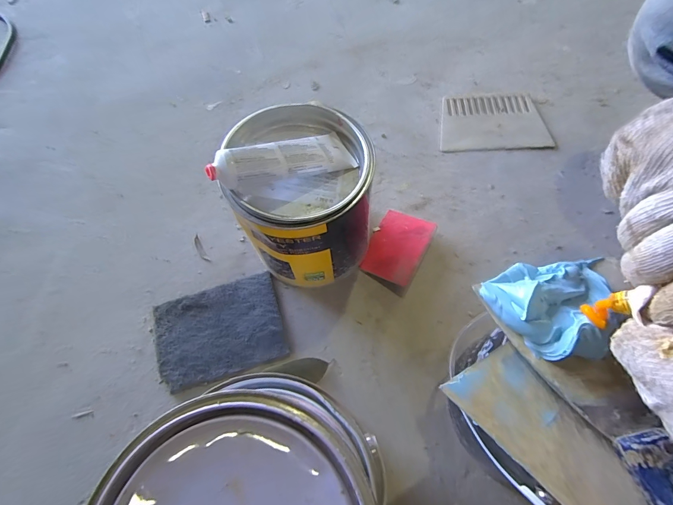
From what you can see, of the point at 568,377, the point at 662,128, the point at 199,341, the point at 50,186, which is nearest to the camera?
the point at 662,128

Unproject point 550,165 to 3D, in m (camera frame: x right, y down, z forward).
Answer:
(0.313, -0.127, 0.514)

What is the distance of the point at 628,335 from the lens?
7.29 inches

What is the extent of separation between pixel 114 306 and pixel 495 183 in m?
0.540

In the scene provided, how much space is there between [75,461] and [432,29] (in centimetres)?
83.3

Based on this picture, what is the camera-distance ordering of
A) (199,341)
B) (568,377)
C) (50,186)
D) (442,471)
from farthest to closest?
(50,186) → (199,341) → (442,471) → (568,377)

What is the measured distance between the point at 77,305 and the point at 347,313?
345 millimetres

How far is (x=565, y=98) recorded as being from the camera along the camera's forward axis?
0.566 meters

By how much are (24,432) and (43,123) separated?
47.8cm

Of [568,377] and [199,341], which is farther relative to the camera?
[199,341]

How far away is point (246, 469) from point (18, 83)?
2.686ft

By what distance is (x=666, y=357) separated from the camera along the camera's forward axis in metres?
0.165

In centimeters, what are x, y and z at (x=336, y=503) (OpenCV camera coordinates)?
(0.0, 11.4, 16.1)

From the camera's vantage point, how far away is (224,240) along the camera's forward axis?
0.487 m

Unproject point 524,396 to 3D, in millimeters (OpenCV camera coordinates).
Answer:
(129, 99, 241)

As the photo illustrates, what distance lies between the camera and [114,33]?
69.0 cm

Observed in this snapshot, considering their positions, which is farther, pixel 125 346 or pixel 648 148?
pixel 125 346

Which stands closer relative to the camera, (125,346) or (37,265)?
(125,346)

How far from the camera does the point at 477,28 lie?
2.133 ft

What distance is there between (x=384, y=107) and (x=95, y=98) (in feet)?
1.611

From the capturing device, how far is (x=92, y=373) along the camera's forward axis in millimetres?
416

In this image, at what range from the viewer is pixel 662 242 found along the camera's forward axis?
17.7 cm

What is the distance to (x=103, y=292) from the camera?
0.457 meters
